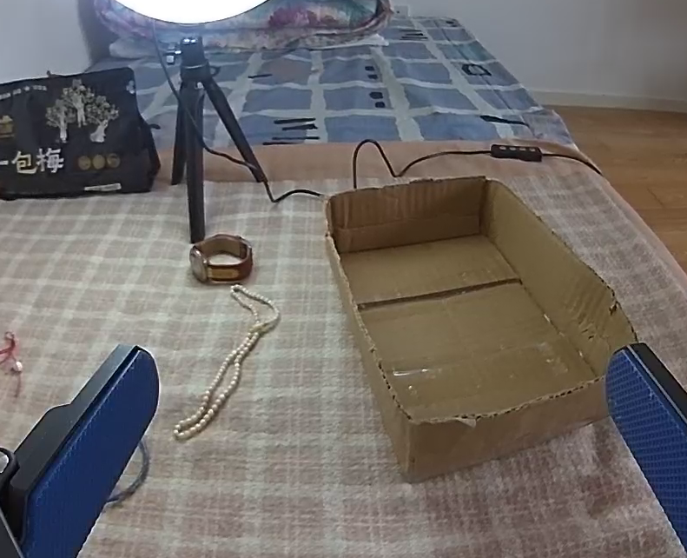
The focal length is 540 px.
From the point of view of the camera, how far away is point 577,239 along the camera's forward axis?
512 millimetres

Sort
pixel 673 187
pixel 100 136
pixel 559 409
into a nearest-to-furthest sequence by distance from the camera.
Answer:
pixel 559 409, pixel 100 136, pixel 673 187

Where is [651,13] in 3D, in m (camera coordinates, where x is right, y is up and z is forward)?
(1.125, 0.932, 1.533)

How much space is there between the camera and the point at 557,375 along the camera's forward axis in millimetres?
364

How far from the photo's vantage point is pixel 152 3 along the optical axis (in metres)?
0.446

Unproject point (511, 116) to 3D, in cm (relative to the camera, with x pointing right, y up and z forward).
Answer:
(28.4, 27.0, 84.5)

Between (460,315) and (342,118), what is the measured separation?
1.618ft

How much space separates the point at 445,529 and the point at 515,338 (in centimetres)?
17.3

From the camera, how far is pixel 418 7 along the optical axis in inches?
61.92

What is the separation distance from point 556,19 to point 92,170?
1.625m

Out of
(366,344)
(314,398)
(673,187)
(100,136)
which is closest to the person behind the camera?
(366,344)

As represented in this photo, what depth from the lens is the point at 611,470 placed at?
305 millimetres

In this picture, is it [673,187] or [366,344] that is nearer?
[366,344]

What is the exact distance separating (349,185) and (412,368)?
29.3 cm

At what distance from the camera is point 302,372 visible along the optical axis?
39.1 centimetres

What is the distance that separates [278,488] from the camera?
31.4 cm

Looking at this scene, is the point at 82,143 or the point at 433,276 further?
the point at 82,143

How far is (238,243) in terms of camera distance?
0.504 metres

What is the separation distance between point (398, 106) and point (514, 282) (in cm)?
52.3

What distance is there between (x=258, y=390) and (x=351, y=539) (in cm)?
13.2

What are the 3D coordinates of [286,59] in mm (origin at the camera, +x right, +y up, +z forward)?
(-133, 483, 1116)

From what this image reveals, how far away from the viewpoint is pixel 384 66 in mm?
1060

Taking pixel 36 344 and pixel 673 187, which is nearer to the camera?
pixel 36 344
